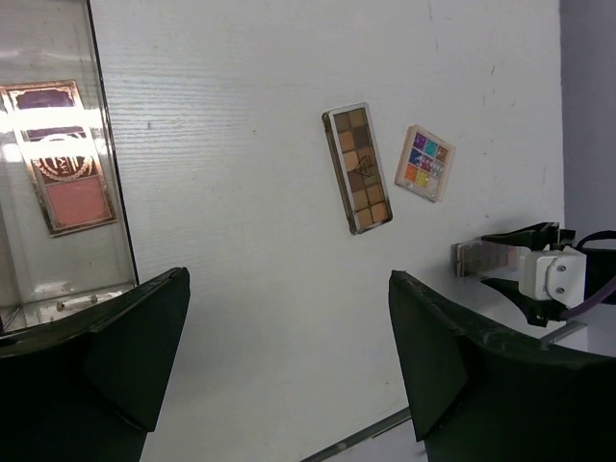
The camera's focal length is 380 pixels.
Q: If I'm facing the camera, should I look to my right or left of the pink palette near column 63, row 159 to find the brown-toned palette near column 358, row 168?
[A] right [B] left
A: [B]
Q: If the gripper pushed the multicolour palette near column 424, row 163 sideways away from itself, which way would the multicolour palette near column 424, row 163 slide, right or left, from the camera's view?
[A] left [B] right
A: [B]
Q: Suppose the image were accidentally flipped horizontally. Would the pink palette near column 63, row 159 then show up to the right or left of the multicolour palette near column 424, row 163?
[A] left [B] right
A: [B]
